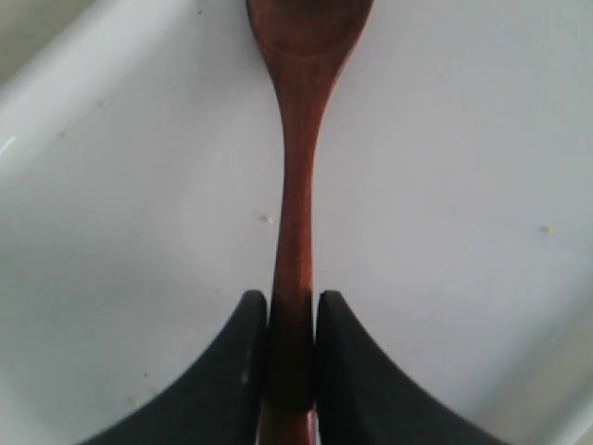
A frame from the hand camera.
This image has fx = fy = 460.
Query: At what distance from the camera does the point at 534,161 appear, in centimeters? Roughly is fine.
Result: I'd say 15cm.
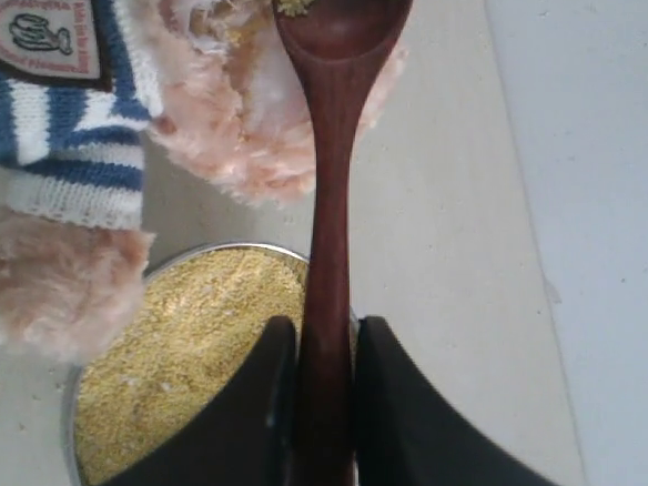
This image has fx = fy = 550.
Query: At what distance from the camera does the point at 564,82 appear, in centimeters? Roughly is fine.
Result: I'd say 41cm.
